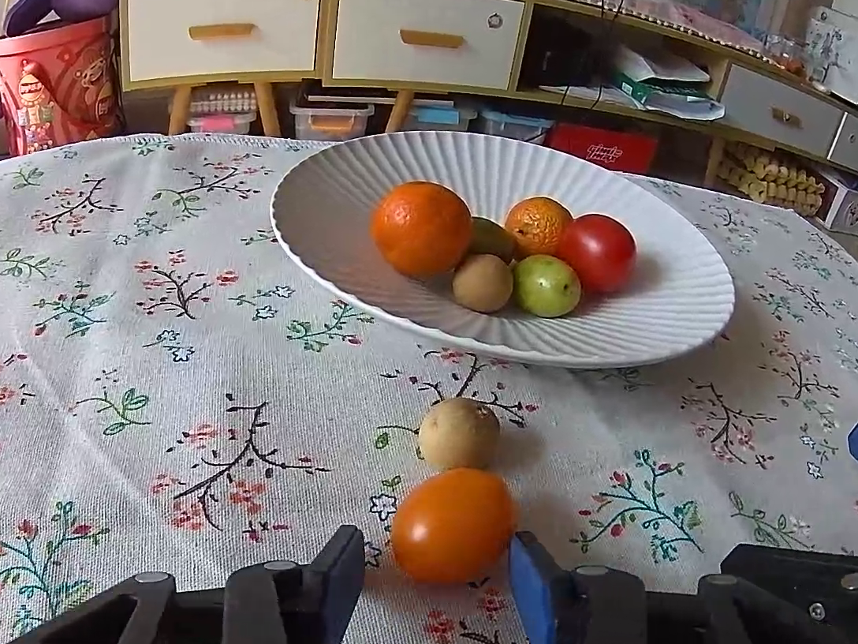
Which way do you tap the red tomato at (595, 245), right or left in this view, to open the gap between it and the small orange at (420, 224)?
right
If the photo were mistakenly rotated 180 degrees and then flipped top-to-bottom, which side of centre would the floral cloth at (87, 377) be on, right or left?
right
To help someone find the small orange at (420, 224), should I tell them to look left of the red tomato at (595, 245) in the image?
yes
